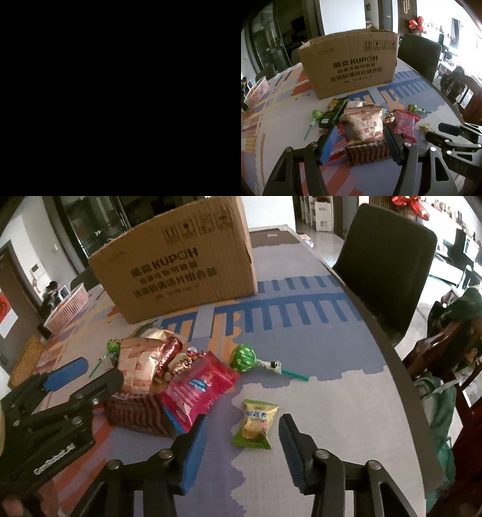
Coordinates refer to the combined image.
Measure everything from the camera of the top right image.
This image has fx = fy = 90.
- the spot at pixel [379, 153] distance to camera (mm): 127
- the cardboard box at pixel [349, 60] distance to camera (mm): 183
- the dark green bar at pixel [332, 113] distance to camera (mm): 183
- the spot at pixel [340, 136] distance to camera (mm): 155
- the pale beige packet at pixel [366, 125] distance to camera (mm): 138
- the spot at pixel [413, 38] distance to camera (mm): 519
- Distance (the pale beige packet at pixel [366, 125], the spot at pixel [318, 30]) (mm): 1488
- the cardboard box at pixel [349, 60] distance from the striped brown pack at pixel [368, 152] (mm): 178
